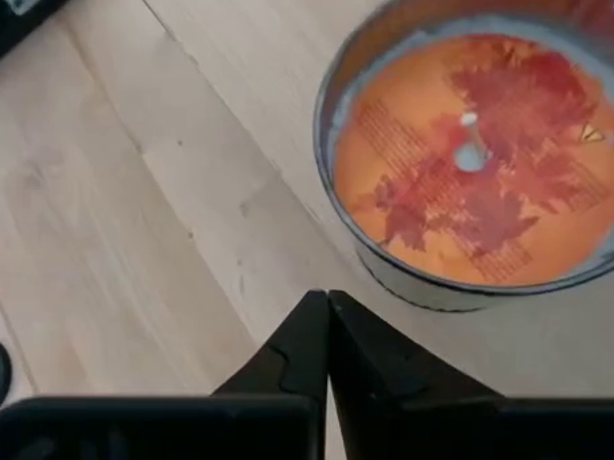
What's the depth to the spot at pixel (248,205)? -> 14.0 inches.
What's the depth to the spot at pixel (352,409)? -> 3.1 inches.
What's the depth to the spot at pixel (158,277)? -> 14.1 inches.
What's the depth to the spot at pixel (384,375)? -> 2.5 inches.
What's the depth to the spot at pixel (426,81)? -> 4.5 inches.
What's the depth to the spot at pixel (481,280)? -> 4.0 inches.
